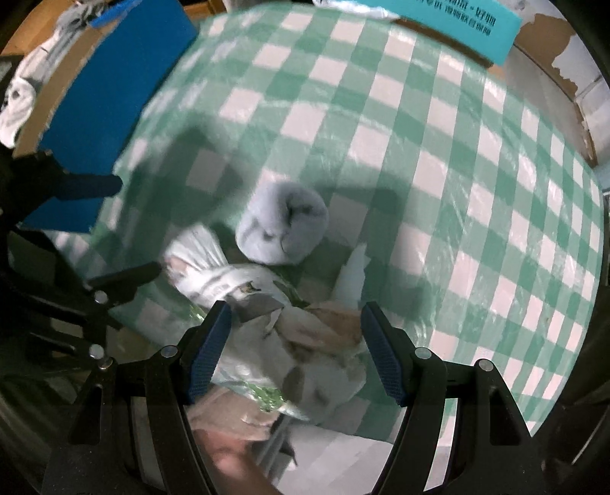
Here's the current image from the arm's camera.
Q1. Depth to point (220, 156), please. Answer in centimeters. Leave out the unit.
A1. 18.0

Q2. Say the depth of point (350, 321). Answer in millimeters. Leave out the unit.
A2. 128

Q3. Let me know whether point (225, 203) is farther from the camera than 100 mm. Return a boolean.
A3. True

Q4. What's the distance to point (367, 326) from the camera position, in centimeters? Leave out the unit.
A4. 10.4

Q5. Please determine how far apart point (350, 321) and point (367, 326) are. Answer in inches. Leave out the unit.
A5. 1.0

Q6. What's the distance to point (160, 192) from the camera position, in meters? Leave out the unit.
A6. 0.177

